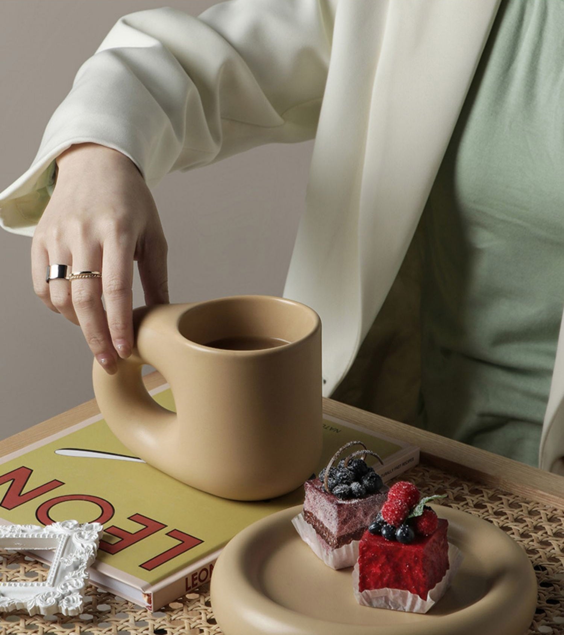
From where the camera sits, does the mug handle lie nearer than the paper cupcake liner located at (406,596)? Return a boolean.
False
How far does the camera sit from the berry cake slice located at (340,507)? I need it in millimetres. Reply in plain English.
The berry cake slice located at (340,507) sits about 654 millimeters away.
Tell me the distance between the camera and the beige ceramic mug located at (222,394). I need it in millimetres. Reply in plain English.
705 millimeters from the camera.
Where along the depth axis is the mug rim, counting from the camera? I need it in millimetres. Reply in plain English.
About 704 millimeters from the camera.
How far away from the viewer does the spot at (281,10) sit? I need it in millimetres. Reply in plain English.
1029 millimeters, roughly.
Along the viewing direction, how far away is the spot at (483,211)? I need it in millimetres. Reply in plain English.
About 976 millimeters.
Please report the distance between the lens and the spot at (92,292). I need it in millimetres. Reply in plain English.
769 millimeters or so.
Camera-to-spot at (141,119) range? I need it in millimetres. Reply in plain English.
Somewhere near 880 millimeters.
